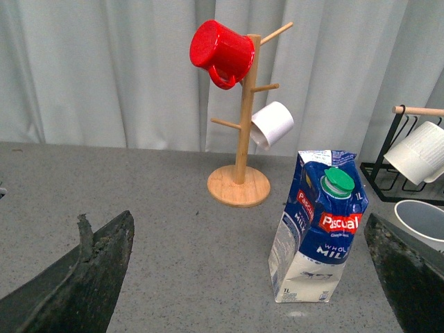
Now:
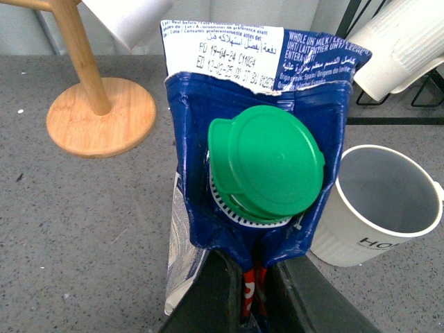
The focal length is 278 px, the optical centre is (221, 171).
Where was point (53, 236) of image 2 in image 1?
[222, 244]
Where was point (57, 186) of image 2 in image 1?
[218, 219]
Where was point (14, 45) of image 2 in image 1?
[182, 145]
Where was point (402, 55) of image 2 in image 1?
[426, 157]
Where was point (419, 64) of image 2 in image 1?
[439, 163]
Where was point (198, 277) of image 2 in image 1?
on the gripper
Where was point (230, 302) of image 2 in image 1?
on the gripper
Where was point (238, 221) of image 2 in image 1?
moved
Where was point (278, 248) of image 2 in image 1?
on the gripper
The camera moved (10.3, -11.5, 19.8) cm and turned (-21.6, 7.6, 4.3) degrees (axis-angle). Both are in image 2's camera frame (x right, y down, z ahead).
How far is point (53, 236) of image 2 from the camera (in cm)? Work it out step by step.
Same point in image 1: (222, 244)
Lens distortion: small
Without the rotation = (222, 244) rotated by (21.6, -7.6, -4.3) degrees = (186, 139)
Shift in x = 186 - 53 = 133 px
Pixels from centre = 186 - 221 = -35 px
Depth = (focal length * move right - pixels from centre * move ahead) / shift = (278 * 10.3 - (-35) * 19.8) / 133 = (2863.4 - (-693)) / 133 = 3556.4 / 133 = 26.7 cm
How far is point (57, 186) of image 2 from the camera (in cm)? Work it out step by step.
Same point in image 1: (218, 219)
Lens distortion: small
Without the rotation = (218, 219) rotated by (21.6, -7.6, -4.3) degrees = (180, 114)
Shift in x = 180 - 57 = 123 px
Pixels from centre = 180 - 221 = -41 px
Depth = (focal length * move right - pixels from centre * move ahead) / shift = (278 * 10.3 - (-41) * 19.8) / 123 = (2863.4 - (-811.8)) / 123 = 3675.2 / 123 = 29.9 cm
